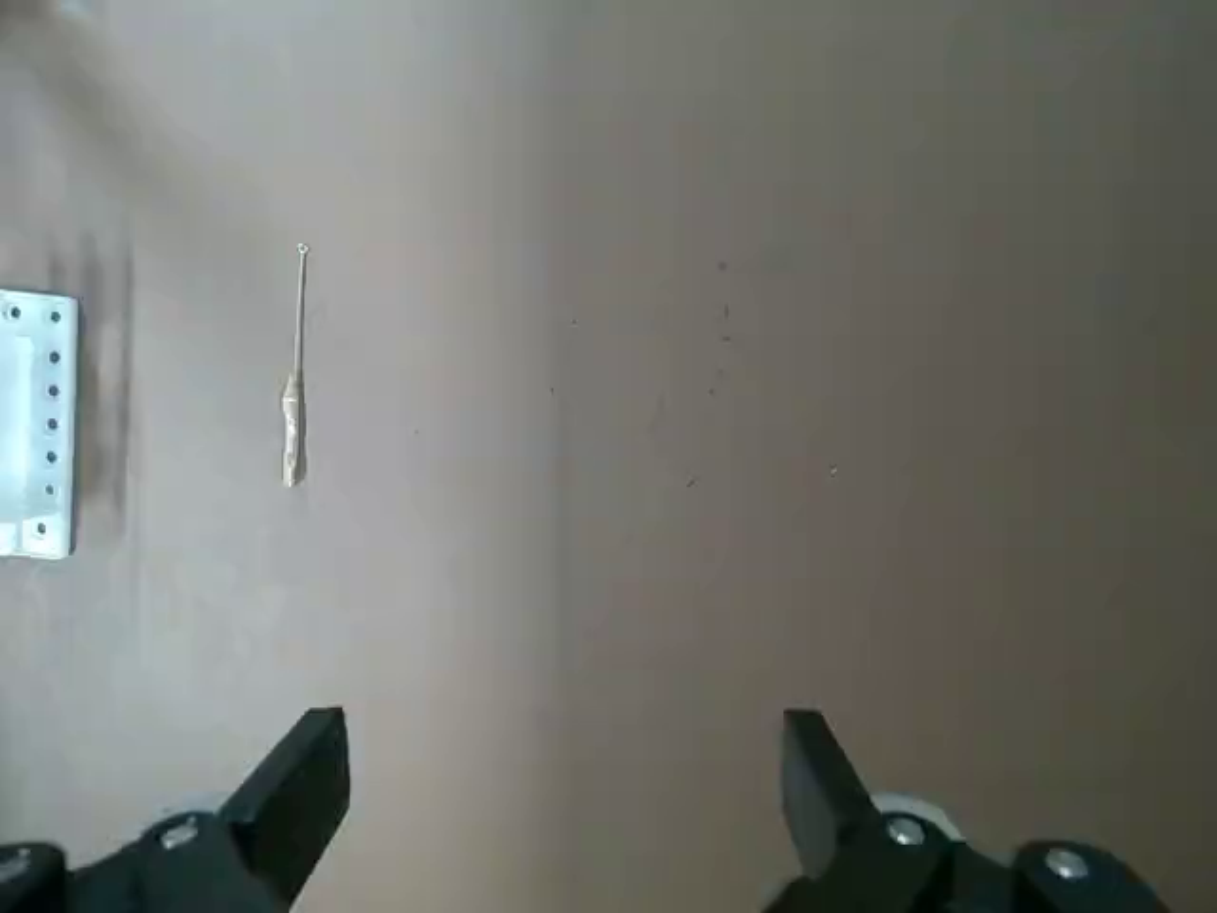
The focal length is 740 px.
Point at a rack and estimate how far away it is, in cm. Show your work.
Position in the image: (35, 428)
Edges: (39, 293), (39, 558)
Apparent span = 558 - 293 = 265 px
Physical span ≈ 21.8 cm
Distance from the camera = focal length * physical span / apparent span = 740 * 21.8 / 265 = 60.9 cm
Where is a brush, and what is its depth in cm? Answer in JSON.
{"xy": [295, 390], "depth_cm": 59.8}
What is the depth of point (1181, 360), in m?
0.556
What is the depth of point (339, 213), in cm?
58.4
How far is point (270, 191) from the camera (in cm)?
58.5
